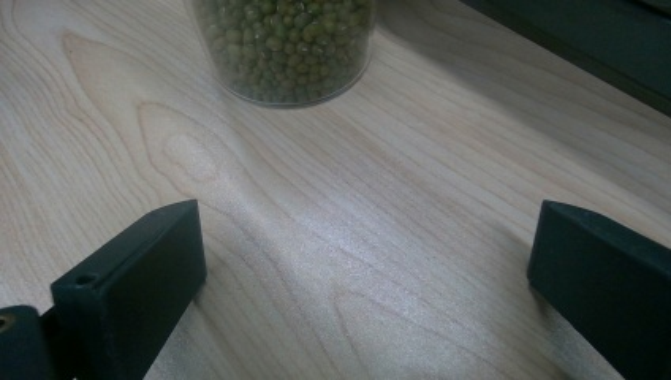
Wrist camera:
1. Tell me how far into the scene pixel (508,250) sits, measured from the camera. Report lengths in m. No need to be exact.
0.09 metres.
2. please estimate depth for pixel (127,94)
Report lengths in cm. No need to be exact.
Its depth is about 12 centimetres.
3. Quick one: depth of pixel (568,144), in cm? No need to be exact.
Somewhere near 11 centimetres.
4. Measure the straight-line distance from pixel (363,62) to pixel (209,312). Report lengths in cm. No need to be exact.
Best guess: 9 centimetres.
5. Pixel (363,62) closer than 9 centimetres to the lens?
No
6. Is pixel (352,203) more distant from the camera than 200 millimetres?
No
